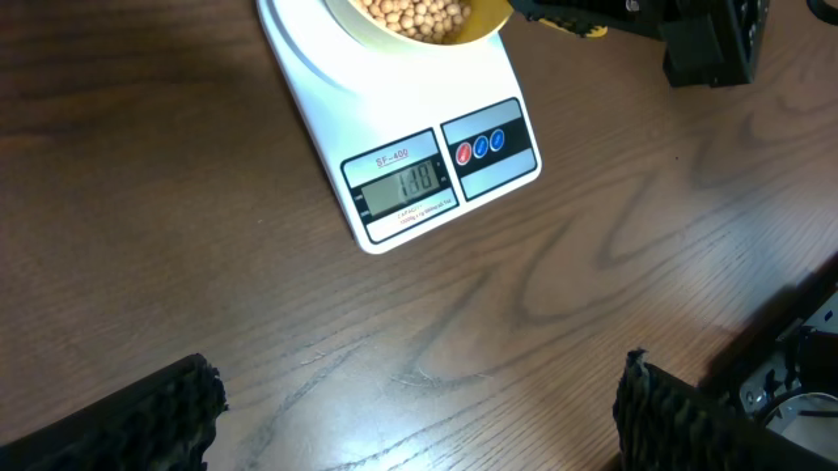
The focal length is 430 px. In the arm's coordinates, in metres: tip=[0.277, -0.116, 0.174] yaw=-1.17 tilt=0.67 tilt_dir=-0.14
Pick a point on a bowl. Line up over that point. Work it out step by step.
Bowl: pixel (382, 45)
Going straight down, the gripper lands at: (309, 316)
Offset right in the image ≈ 0.024 m
Offset up in the image ≈ 0.146 m
Image right, in the arm's axes = (cos(yaw), sin(yaw)) = (cos(-1.17), sin(-1.17)) = (0.390, -0.921)
Image up, in the arm's axes = (-sin(yaw), cos(yaw)) = (0.921, 0.390)
Move = offset right × image right + offset up × image up = 0.024 × (0.390, -0.921) + 0.146 × (0.921, 0.390) = (0.144, 0.035) m
Target = tip + move = (0.277, -0.116) + (0.144, 0.035) = (0.421, -0.081) m
Distance to move = √(0.144² + 0.035²) = 0.148 m
Already lined up (within 0.02 m)? 0.148 ≥ 0.02, so no
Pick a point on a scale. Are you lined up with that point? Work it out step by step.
Scale: pixel (417, 122)
Going straight down, the gripper lands at: (309, 316)
Offset right in the image ≈ 0.059 m
Offset up in the image ≈ 0.125 m
Image right, in the arm's axes = (cos(yaw), sin(yaw)) = (cos(-1.17), sin(-1.17)) = (0.390, -0.921)
Image up, in the arm's axes = (-sin(yaw), cos(yaw)) = (0.921, 0.390)
Move = offset right × image right + offset up × image up = 0.059 × (0.390, -0.921) + 0.125 × (0.921, 0.390) = (0.138, -0.006) m
Target = tip + move = (0.277, -0.116) + (0.138, -0.006) = (0.415, -0.122) m
Distance to move = √(0.138² + (-0.006)²) = 0.138 m
Lined up (within 0.02 m)? 0.138 ≥ 0.02, so no
